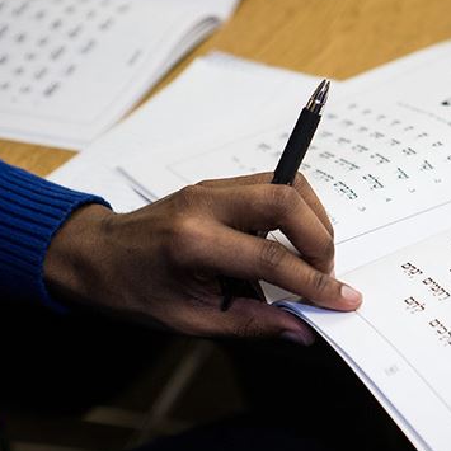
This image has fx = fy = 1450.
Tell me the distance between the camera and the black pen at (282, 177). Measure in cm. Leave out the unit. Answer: 75.4
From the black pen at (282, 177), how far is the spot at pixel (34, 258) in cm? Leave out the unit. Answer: 15.9
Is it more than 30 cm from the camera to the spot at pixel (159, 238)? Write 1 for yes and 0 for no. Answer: 1
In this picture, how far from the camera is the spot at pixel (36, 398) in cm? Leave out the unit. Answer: 100.1
